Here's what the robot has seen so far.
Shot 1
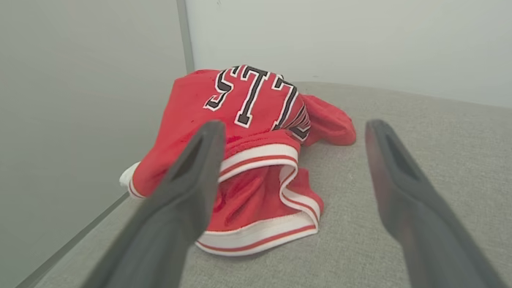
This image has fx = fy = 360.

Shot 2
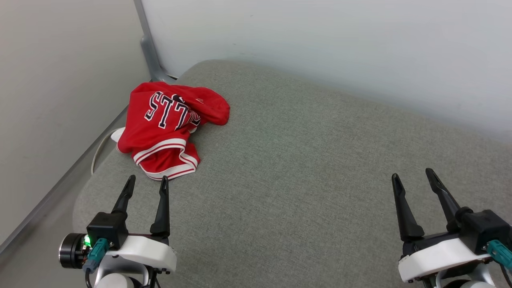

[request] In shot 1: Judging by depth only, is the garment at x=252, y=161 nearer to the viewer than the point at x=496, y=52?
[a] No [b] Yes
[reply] [b]
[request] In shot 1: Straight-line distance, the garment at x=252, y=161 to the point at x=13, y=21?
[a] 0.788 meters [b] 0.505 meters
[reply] [b]
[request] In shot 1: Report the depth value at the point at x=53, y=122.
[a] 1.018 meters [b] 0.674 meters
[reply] [b]
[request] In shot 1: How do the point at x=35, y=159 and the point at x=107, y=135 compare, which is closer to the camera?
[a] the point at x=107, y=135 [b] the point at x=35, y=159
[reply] [b]
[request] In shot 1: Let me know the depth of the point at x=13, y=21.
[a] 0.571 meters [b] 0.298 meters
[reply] [a]
